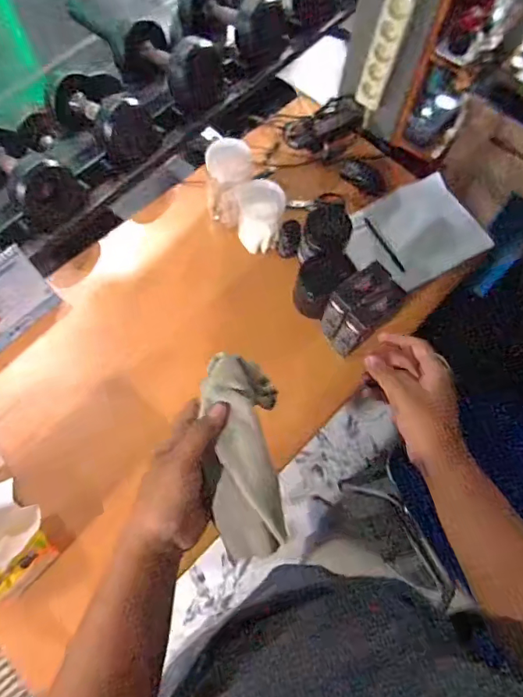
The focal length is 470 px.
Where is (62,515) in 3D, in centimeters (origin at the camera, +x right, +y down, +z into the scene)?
(-33.6, 28.2, 79.4)

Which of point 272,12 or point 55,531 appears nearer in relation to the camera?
point 55,531

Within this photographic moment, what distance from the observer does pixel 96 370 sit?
1.002 meters

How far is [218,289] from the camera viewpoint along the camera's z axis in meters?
1.097

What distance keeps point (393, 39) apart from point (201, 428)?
967 millimetres

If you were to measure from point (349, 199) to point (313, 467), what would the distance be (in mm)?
961

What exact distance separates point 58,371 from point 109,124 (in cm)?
53.2

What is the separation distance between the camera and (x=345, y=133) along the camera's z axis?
122.2cm

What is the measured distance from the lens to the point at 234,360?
449 millimetres

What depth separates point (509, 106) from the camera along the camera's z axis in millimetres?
2315

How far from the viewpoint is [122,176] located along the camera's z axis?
1034 millimetres

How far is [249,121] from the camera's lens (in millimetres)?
1184

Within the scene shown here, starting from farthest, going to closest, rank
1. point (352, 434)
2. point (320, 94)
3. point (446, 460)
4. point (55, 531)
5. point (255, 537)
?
point (320, 94) > point (352, 434) > point (55, 531) > point (446, 460) > point (255, 537)

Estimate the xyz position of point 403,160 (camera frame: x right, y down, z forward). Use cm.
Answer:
(36.6, -48.8, 122.1)

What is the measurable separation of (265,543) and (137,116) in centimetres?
94.6

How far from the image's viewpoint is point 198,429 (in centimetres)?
42.9

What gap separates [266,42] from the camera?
118.0 cm

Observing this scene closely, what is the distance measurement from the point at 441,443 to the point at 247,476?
0.212m

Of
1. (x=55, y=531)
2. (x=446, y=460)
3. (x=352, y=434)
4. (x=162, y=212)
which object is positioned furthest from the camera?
(x=352, y=434)

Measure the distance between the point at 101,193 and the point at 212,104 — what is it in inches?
14.41

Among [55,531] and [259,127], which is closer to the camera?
[55,531]

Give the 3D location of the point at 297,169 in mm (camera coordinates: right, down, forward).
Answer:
(83, -422, 1108)
